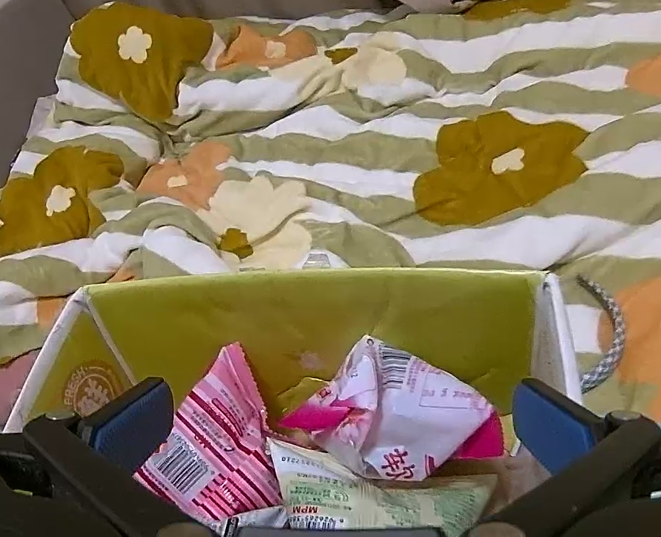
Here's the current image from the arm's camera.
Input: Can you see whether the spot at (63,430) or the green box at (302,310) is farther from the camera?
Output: the green box at (302,310)
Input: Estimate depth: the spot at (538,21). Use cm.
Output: 82.7cm
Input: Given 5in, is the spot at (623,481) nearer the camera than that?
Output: yep
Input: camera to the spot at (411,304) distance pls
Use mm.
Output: 232mm
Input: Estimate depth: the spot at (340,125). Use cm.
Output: 84.0cm
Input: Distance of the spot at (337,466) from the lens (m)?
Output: 0.222m
